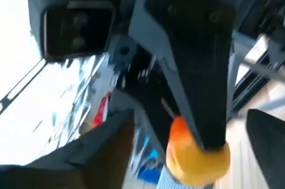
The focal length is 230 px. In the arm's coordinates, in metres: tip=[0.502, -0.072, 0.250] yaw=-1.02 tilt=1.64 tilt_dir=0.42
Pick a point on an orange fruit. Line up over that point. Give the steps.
Orange fruit: pixel (195, 154)
Spot straight below the gripper: (192, 121)
Gap right in the image ~ -0.012 m
Gap up in the image ~ -0.006 m
Image right, in the arm's axes = (cos(yaw), sin(yaw)) = (cos(-1.02), sin(-1.02)) = (0.523, -0.852)
Image up, in the arm's axes = (-sin(yaw), cos(yaw)) = (0.852, 0.523)
Move = gap right * image right + gap up * image up = -0.012 * (0.523, -0.852) + (-0.006) * (0.852, 0.523) = (-0.011, 0.007) m
Goal = tip + move = (0.502, -0.072) + (-0.011, 0.007) = (0.491, -0.065) m
Distance to move = sqrt((-0.011)**2 + 0.007**2) = 0.013 m
Already lined up (within 0.02 m)? 0.013 < 0.02, so yes
